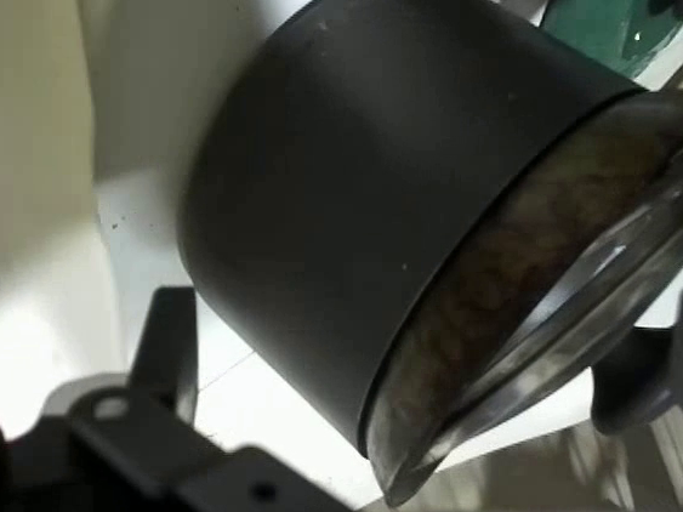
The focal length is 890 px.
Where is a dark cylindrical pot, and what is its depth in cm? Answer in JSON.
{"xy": [408, 92], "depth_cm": 31.4}
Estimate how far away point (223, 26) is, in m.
0.323
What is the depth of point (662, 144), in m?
0.261
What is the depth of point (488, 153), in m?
0.288
